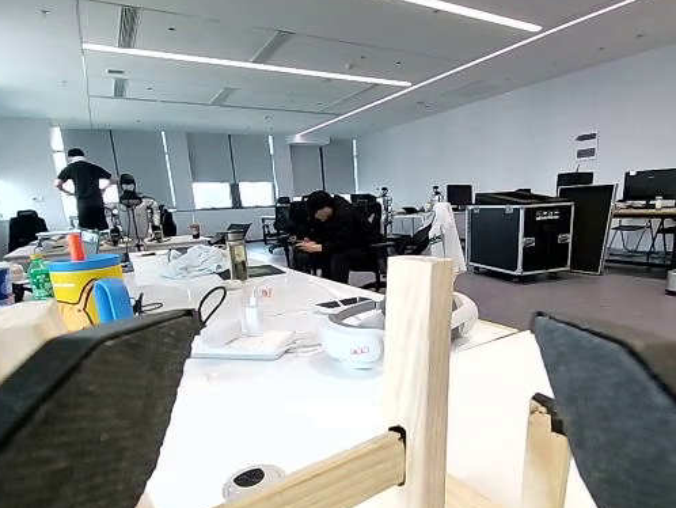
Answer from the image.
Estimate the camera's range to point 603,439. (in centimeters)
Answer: 6.3
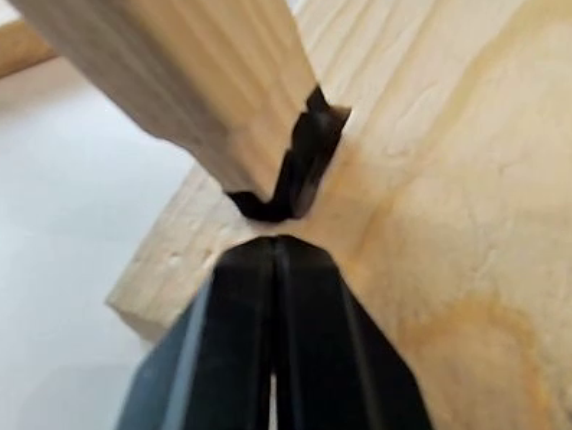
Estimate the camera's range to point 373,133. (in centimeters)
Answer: 11.4
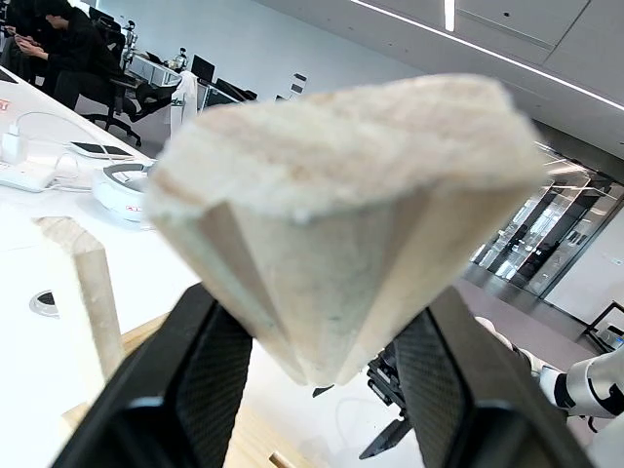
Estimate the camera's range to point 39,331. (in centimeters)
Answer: 34.3
